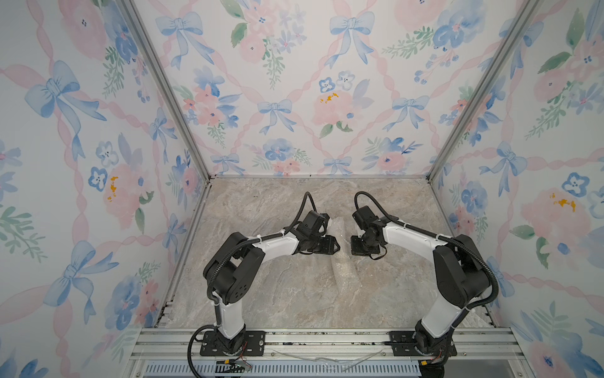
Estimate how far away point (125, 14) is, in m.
0.697
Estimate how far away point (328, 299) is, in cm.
84.2
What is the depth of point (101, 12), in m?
0.623
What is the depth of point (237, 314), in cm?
60.8
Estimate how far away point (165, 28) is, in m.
0.759
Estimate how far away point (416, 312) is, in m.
0.820
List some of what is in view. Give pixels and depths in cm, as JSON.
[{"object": "aluminium base rail frame", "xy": [152, 345], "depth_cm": 76.5}]
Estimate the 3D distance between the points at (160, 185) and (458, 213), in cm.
124.3
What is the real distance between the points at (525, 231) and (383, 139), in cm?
61.8
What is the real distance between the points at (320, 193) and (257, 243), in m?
0.659
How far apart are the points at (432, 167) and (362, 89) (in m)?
0.583
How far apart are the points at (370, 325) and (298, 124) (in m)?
0.831
